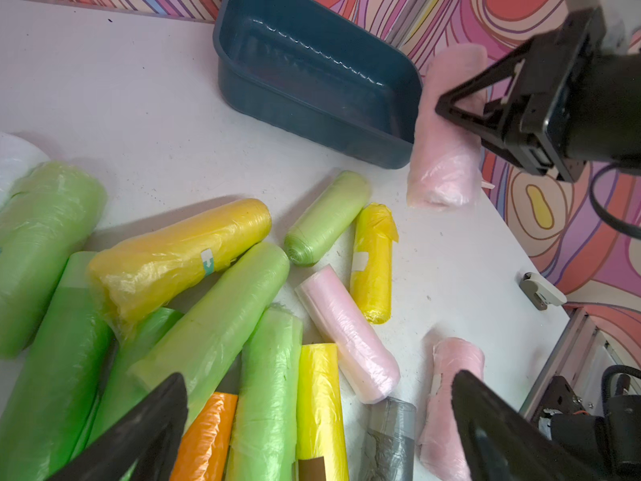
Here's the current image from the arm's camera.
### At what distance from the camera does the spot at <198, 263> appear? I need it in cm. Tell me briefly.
Looks like 22 centimeters.

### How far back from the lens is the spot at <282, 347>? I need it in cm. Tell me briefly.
Somewhere near 23 centimeters.

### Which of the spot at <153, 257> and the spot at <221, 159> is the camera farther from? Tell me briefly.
The spot at <221, 159>, I'd say.

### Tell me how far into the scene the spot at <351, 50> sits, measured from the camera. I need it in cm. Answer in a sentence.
Its depth is about 52 centimeters.

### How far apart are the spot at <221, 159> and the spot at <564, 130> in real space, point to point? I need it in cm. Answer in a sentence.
The distance is about 33 centimeters.

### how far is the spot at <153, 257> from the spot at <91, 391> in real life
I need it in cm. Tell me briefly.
About 9 centimeters, straight-line.

